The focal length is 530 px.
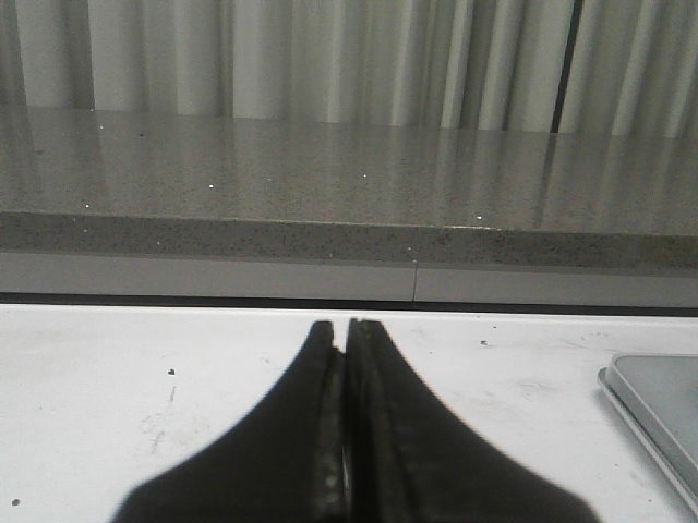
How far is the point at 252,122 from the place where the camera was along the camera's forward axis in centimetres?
101.7

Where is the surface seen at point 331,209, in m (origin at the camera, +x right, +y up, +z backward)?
(-0.020, 0.029, -0.557)

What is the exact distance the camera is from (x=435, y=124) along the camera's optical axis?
102.1 cm

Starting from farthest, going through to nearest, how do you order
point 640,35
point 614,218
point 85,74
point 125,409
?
point 85,74 → point 640,35 → point 614,218 → point 125,409

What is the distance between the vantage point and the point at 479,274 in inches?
21.80

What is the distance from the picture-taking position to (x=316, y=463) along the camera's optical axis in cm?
6.4

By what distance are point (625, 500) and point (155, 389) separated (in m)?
0.338

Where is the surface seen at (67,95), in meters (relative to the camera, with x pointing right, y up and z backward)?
(-0.533, 0.268, -1.017)

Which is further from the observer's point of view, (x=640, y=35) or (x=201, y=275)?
(x=640, y=35)

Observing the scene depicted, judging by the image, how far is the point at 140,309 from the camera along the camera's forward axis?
1.751ft

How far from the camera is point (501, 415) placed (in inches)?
16.21

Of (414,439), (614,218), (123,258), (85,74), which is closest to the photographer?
(414,439)

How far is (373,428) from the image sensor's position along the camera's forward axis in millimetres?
74

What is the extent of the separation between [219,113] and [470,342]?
2.427 ft

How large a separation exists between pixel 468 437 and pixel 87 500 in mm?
327

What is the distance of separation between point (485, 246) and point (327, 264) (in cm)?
16.0

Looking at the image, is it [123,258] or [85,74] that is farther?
[85,74]

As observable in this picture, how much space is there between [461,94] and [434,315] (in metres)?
0.559

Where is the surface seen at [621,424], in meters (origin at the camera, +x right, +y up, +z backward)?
(0.205, -0.142, -0.408)

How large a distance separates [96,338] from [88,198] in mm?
149

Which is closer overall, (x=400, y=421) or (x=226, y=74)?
(x=400, y=421)

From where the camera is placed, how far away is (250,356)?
1.533 feet

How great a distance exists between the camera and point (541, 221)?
556mm
